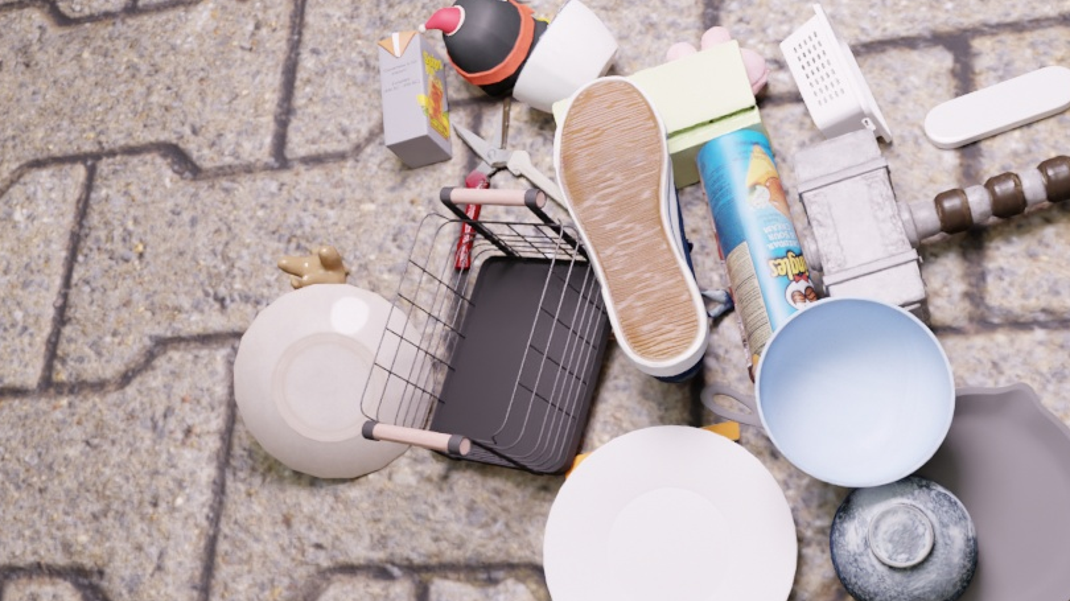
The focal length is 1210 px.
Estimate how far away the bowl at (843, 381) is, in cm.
95.8
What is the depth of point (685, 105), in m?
1.101
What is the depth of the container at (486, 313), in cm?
109.0
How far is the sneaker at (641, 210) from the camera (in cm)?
107.9
